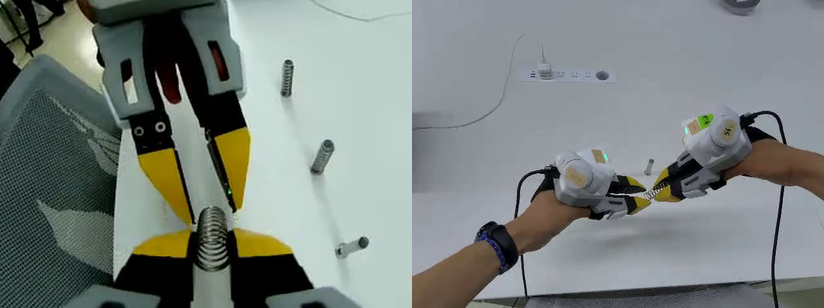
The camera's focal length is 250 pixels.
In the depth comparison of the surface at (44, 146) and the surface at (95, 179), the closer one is the surface at (44, 146).
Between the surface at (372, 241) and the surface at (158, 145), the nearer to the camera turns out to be the surface at (158, 145).
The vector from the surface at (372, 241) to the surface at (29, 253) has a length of 15 inches.
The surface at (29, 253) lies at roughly 9 inches from the camera.
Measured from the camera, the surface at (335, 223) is 9 inches away.
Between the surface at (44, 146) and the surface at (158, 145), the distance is 9 inches.
